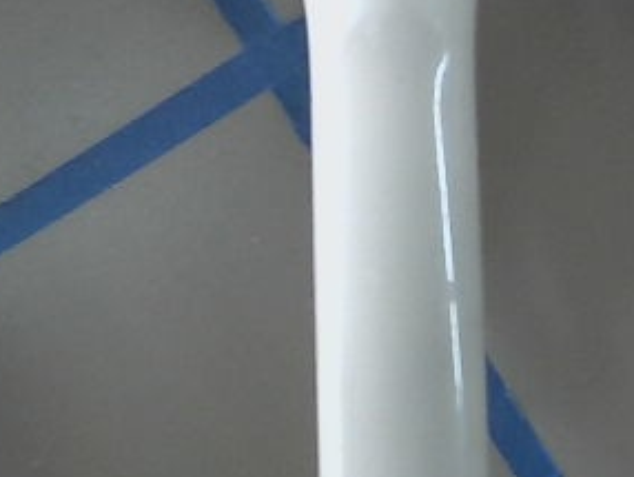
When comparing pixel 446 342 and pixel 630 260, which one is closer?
pixel 446 342

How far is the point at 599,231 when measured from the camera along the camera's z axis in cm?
23.1

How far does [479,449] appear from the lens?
0.471 feet

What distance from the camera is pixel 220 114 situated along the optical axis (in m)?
0.226

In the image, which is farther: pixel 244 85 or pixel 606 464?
pixel 606 464

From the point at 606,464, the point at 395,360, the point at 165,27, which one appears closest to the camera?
the point at 395,360

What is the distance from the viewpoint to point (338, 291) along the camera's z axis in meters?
0.143

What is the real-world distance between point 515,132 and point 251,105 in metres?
0.058

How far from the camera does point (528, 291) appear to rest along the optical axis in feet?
0.772

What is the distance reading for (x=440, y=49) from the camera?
14.3cm

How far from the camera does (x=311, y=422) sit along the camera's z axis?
0.809 feet

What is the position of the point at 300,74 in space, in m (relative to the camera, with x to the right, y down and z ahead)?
(-0.004, -0.036, 0.223)

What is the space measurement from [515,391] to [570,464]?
24 mm

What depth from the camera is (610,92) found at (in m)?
0.222

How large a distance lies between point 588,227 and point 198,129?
90mm

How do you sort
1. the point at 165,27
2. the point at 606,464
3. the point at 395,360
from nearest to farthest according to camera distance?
the point at 395,360
the point at 165,27
the point at 606,464

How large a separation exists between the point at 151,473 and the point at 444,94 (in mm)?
146

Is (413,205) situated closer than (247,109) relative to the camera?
Yes

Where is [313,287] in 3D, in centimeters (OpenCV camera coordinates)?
(-0.1, 1.1, 23.7)

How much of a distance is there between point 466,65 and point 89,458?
152 millimetres

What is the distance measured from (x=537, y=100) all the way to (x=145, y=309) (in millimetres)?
101

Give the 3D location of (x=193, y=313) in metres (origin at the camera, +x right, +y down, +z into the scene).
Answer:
(-0.029, 0.018, 0.240)

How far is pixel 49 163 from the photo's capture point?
0.757 feet
